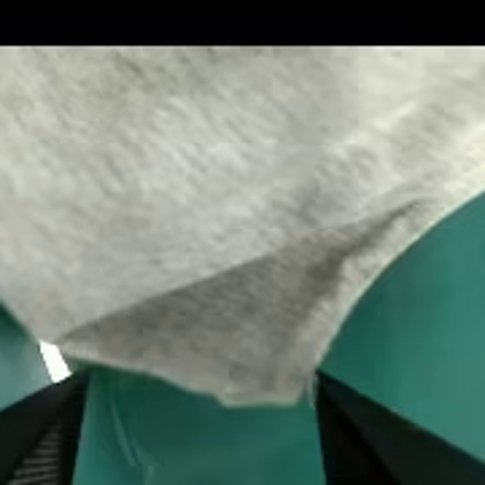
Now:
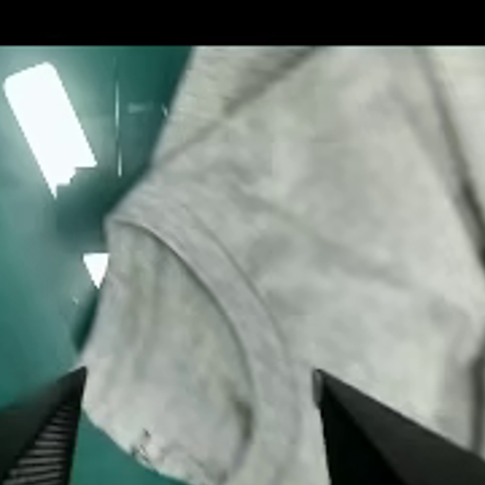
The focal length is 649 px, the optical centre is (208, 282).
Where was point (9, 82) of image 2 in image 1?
out of view
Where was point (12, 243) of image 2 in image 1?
out of view
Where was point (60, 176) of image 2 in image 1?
out of view
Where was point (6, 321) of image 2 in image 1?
out of view
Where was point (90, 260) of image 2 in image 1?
out of view
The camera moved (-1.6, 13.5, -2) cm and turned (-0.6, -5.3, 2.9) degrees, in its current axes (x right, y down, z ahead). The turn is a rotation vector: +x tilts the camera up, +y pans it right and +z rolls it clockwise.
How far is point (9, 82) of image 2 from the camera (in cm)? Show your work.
Match in image 1: out of view, so can't triangulate
Estimated depth ≈ 24.4 cm
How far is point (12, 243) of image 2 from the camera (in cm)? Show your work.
Match in image 1: out of view, so can't triangulate
Estimated depth ≈ 26.0 cm
